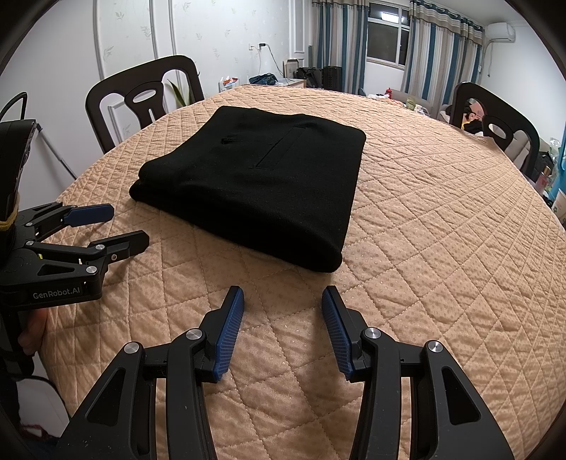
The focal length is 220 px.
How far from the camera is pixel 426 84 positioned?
2523 mm

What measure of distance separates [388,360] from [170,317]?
0.390 ft

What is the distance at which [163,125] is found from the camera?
1.170 feet

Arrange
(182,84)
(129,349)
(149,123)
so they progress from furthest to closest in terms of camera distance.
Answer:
(182,84)
(149,123)
(129,349)

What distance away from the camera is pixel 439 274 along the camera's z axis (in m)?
0.130

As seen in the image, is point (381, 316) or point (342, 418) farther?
point (381, 316)

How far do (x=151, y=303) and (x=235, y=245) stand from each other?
72 millimetres

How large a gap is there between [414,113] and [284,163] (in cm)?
53.0

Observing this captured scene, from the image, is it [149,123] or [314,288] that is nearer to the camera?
[314,288]

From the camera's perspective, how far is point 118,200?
0.646 ft

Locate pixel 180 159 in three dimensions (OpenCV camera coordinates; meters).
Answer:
(-0.096, -0.074, 0.182)

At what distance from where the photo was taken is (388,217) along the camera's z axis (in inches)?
6.67

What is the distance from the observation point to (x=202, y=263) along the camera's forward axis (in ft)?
0.466

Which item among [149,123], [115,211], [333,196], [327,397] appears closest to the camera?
[327,397]

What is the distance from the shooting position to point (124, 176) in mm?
234

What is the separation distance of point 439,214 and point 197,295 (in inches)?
8.67

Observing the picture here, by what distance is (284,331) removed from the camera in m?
0.111

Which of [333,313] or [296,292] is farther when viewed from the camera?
[296,292]

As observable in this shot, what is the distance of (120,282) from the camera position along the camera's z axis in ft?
0.423

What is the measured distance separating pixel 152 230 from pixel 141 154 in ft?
0.651

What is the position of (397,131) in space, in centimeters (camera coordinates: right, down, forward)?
(20.9, -19.1, 31.7)

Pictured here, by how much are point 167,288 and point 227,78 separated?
6.602ft

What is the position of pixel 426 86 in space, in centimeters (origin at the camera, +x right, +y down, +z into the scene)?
(261.6, -272.6, 255.1)
